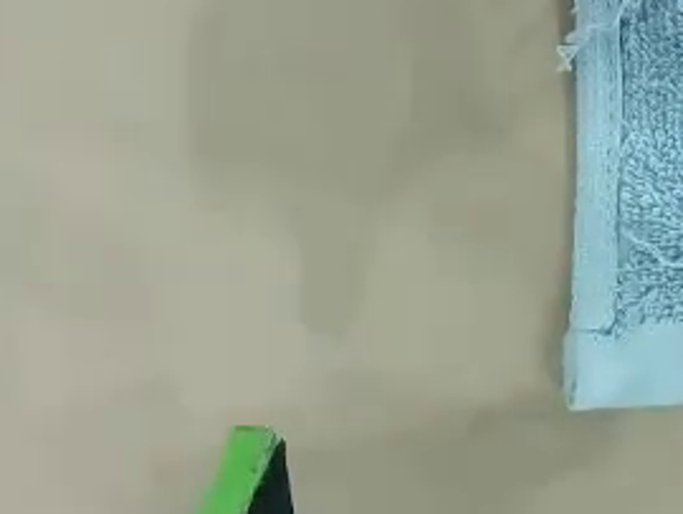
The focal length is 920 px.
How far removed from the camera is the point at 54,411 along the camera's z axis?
0.183m

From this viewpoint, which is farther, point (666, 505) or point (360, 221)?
point (666, 505)

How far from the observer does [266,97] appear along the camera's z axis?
155 mm

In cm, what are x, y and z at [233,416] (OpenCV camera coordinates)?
(-2.2, 3.1, 18.0)

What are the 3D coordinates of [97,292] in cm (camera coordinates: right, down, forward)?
(-4.7, 0.7, 17.1)

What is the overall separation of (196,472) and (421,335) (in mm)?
57

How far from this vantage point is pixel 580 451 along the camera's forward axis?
178mm

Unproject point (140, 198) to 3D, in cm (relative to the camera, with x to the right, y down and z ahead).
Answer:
(-3.7, -1.0, 16.4)

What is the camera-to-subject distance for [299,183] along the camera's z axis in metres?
0.160

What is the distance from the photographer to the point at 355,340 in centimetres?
17.1

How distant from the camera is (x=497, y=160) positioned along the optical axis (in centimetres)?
15.6

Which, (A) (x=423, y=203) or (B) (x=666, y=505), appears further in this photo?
(B) (x=666, y=505)

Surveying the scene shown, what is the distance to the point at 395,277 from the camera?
0.543ft

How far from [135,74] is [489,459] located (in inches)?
3.95

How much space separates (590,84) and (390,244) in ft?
0.148

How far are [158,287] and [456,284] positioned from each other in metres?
0.056

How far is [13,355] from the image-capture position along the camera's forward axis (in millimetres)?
179

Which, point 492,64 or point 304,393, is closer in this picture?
point 492,64

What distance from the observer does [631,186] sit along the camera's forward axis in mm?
155

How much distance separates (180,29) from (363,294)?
0.188ft
